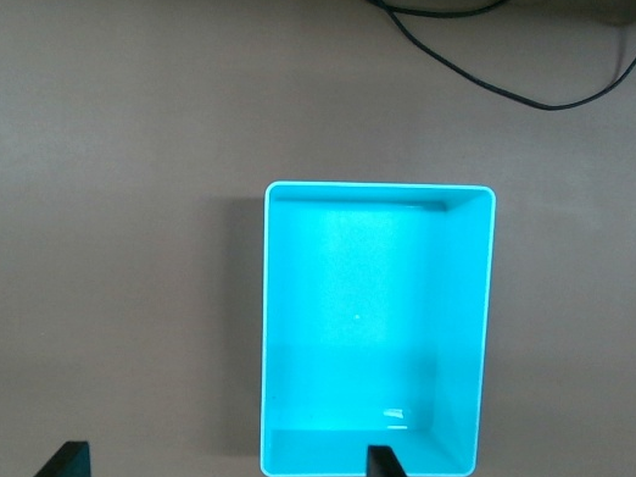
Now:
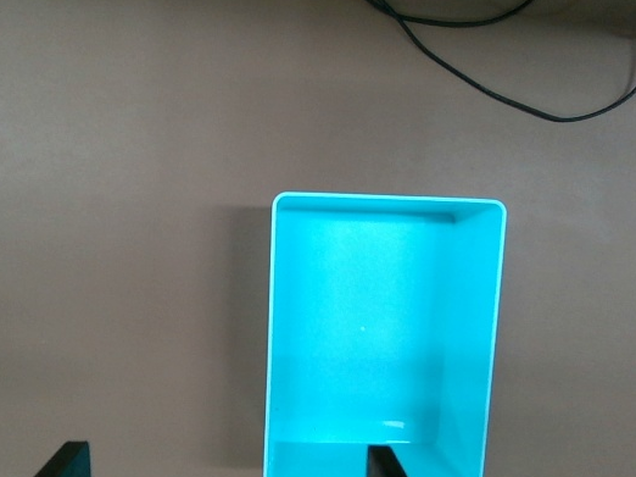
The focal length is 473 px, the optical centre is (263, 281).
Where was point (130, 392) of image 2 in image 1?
[129, 382]
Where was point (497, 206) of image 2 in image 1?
[487, 194]
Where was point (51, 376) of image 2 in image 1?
[51, 367]
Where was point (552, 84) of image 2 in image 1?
[541, 73]
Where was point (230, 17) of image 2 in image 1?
[222, 11]
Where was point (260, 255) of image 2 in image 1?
[255, 245]
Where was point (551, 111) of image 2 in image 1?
[540, 100]
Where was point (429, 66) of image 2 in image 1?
[419, 56]
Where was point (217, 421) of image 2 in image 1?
[215, 410]
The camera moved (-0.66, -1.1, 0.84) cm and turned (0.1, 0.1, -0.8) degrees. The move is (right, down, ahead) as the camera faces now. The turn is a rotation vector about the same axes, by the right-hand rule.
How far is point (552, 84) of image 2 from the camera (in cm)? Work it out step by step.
In image 1: (541, 73)
Lens distortion: small
Corrected for the turn = (541, 73) rotated by (-0.1, -0.1, 0.8) degrees = (543, 78)
Parallax in x = 543 - 552 = -9 px, too small to triangulate
Depth ≈ 56.8 cm
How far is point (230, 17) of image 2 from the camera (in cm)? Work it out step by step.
In image 1: (222, 11)
Lens distortion: small
Corrected for the turn = (222, 11) rotated by (-0.1, -0.1, 0.8) degrees = (225, 12)
Parallax in x = 225 - 230 = -5 px, too small to triangulate
Depth ≈ 54.7 cm
